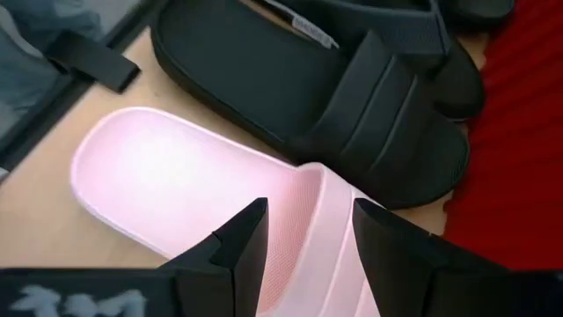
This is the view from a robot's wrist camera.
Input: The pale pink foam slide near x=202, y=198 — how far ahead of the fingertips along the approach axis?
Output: 0.074 meters
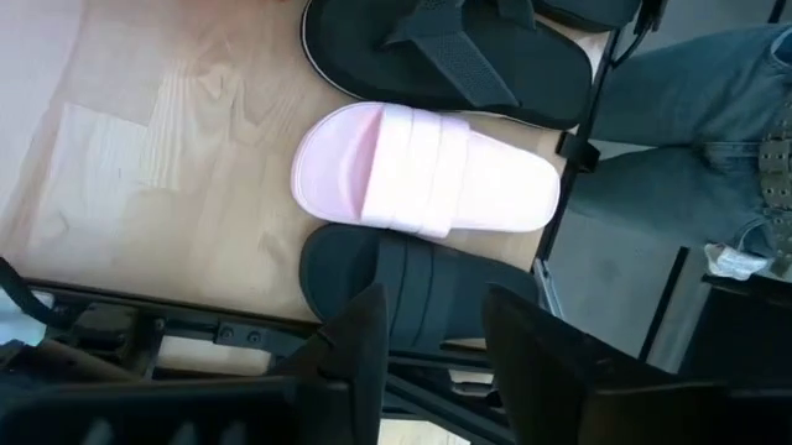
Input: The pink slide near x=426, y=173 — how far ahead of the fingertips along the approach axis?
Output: 0.203 meters
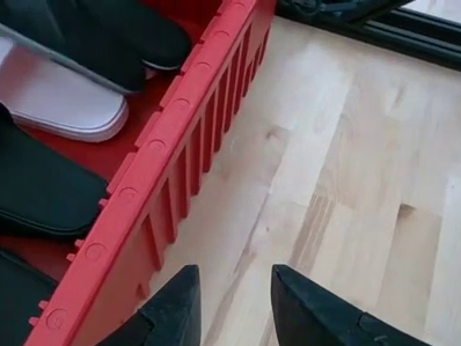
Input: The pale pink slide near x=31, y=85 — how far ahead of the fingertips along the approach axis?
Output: 0.351 meters
